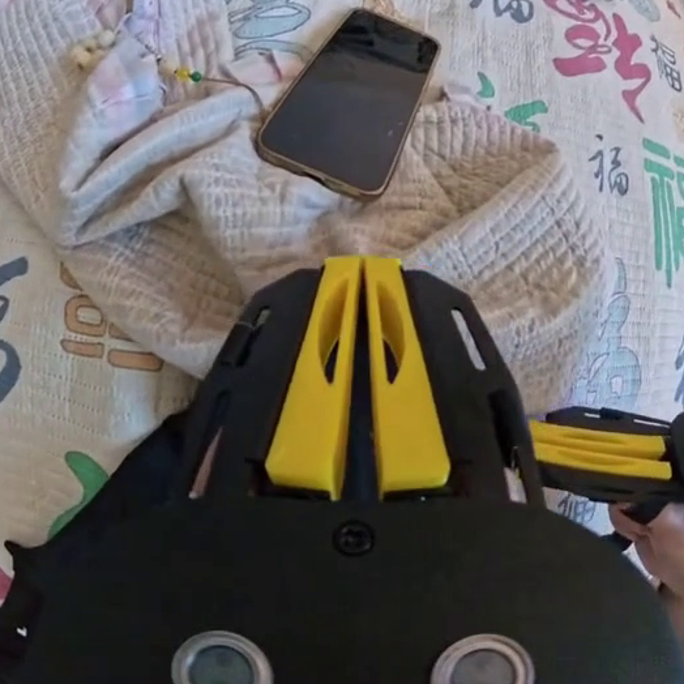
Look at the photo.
<question>depth of the surface at (92, 81)
Give it in cm. Roughly is fine. Answer in JSON.</question>
<answer>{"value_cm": 13}</answer>
<question>camera to the surface at (133, 28) distance pls
Give it in cm. Roughly is fine. Answer in JSON.</question>
<answer>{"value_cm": 15}</answer>
<question>Give the depth of the surface at (77, 482) relative to the camera. Give it in cm. Roughly is fine. Answer in JSON.</question>
<answer>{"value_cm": 20}</answer>
<question>depth of the surface at (653, 105)
Give it in cm. Roughly is fine. Answer in JSON.</question>
<answer>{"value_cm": 27}</answer>
